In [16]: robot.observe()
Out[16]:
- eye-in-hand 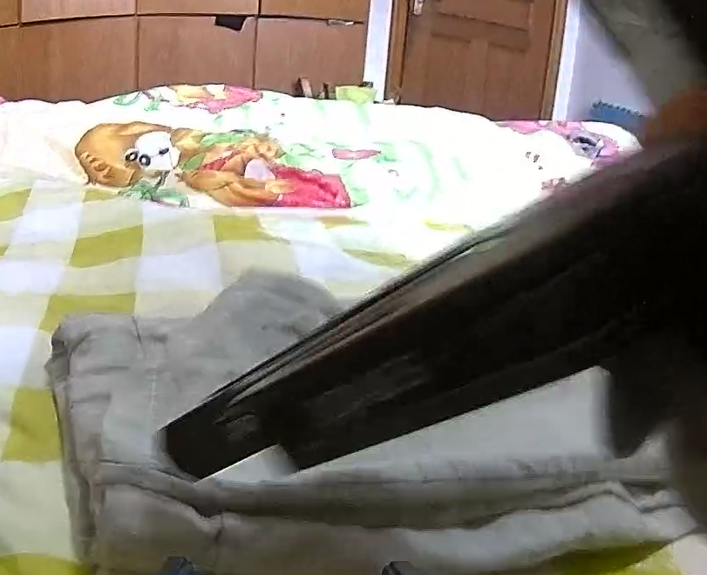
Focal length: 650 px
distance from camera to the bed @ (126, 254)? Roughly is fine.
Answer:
45 centimetres
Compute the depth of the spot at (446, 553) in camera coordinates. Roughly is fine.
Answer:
19 centimetres
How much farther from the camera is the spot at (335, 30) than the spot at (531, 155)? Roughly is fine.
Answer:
128 centimetres
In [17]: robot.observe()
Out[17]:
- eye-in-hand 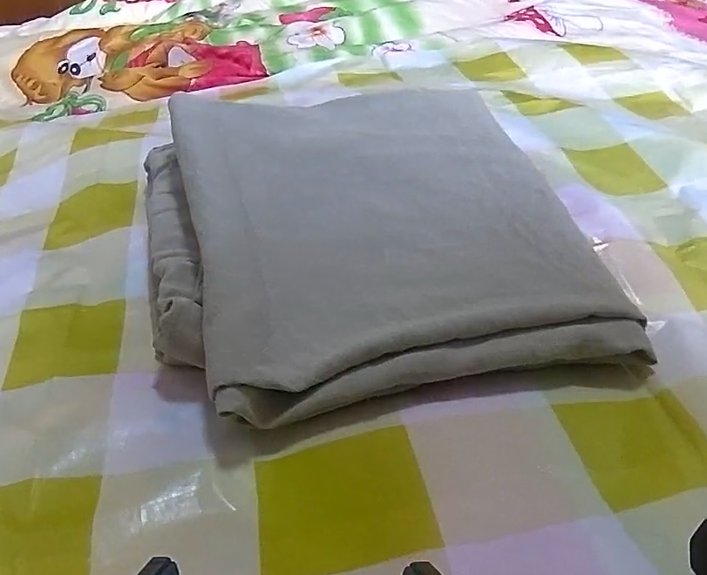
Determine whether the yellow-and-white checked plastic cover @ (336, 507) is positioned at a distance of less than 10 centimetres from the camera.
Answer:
No
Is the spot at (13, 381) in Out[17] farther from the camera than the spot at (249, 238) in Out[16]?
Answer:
No
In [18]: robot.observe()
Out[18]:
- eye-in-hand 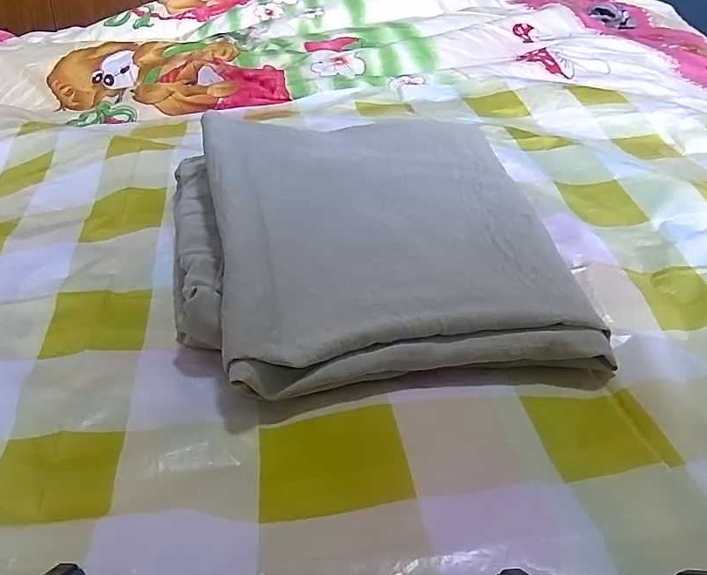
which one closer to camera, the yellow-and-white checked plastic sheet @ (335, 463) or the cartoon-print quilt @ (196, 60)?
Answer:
The yellow-and-white checked plastic sheet
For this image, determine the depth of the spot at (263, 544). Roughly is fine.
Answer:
19 centimetres
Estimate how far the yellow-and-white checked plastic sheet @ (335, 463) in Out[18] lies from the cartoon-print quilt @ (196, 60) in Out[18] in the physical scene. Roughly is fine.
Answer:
64 centimetres
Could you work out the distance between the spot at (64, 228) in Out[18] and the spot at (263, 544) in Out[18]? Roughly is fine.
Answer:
29 centimetres
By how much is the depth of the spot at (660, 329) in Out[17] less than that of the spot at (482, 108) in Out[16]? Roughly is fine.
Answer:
280 centimetres
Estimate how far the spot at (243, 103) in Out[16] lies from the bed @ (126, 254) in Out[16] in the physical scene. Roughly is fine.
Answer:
72 centimetres
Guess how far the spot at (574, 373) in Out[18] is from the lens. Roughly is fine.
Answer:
28 centimetres
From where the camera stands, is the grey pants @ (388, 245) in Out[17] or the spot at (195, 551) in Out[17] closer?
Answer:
The spot at (195, 551) in Out[17]
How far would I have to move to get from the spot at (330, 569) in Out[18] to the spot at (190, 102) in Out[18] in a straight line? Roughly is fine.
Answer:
58 centimetres
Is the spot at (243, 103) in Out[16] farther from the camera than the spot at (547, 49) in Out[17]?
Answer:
Yes
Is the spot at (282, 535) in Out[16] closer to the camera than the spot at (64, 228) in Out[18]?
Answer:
Yes
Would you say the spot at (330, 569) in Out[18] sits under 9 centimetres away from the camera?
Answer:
No
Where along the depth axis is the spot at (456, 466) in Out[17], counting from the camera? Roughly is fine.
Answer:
20 centimetres
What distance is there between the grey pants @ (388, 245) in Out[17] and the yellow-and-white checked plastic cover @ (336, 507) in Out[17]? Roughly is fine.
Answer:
13 centimetres
